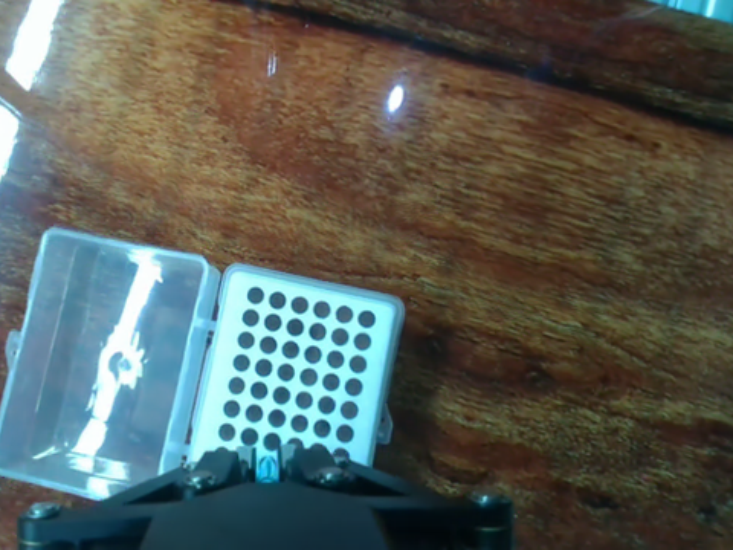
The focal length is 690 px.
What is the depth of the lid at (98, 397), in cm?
36.1
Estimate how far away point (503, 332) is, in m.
0.369
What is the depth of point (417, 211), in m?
0.377
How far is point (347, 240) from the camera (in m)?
0.376
